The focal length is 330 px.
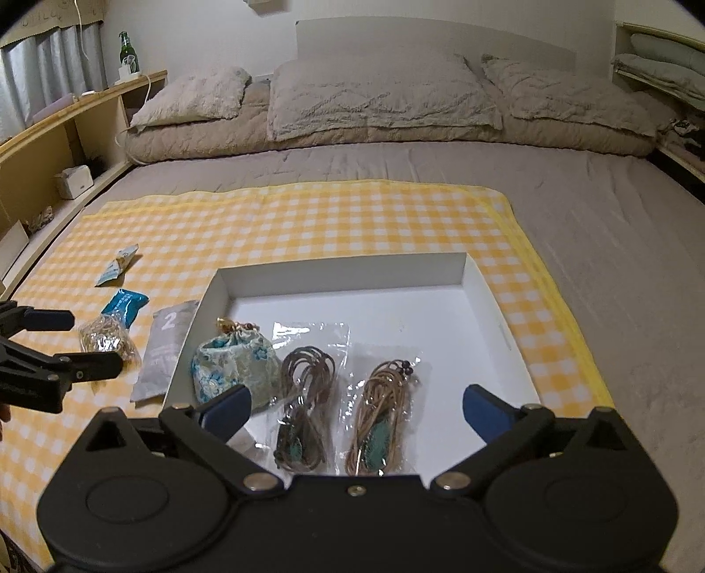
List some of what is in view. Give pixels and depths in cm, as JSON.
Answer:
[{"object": "shallow white cardboard tray", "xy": [339, 271], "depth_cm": 39.9}, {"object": "yellow checked cloth", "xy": [309, 220], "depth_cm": 55.2}, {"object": "blue floral drawstring pouch", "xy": [229, 366], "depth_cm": 29.1}]

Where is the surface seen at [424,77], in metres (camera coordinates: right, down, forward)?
(0.200, -0.723, 0.840)

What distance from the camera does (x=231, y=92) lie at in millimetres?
842

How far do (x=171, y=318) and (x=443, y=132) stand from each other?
2.815 feet

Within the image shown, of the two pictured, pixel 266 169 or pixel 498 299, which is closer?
pixel 498 299

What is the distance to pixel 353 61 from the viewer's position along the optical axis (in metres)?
0.89

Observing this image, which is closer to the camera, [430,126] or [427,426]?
[427,426]

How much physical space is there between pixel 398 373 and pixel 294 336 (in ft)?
0.39

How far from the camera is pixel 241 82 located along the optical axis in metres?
0.89

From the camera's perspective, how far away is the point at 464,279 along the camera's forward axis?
1.323ft

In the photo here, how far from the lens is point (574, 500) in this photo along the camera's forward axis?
43 millimetres

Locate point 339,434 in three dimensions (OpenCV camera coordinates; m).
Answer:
(-0.018, 0.112, 0.272)

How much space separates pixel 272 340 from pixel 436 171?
55.2 centimetres

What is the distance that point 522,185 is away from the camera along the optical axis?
2.114 feet

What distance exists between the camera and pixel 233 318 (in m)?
0.39

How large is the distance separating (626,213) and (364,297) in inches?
26.37

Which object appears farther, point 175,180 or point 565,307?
point 175,180

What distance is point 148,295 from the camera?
17.14 inches
